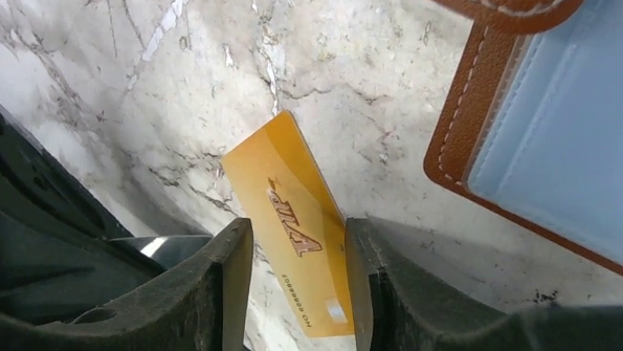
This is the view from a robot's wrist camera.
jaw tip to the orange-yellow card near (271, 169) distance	3 cm
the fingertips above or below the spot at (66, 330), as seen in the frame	Above
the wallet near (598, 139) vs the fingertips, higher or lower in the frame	Higher
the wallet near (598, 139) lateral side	Right
